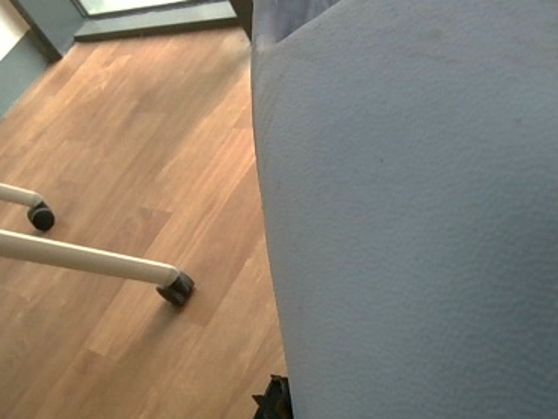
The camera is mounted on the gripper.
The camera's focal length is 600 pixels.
Which is farther from the spot the photo was taken from, the spot at pixel 184,376 or the spot at pixel 340,6? the spot at pixel 184,376
How far from the spot at pixel 32,370 is the spot at pixel 150,317? A rough figure will do. 0.24 m
Camera distance of the spot at pixel 45,165? A rough figure will do. 1.44 m
how far away is the spot at pixel 33,318 from the spot at pixel 340,6
A rough figure will do. 1.14 m
Is the spot at pixel 32,370 further away from the camera than the spot at pixel 172,380? yep
the camera and the spot at pixel 33,318 less than 1.8 m apart? yep
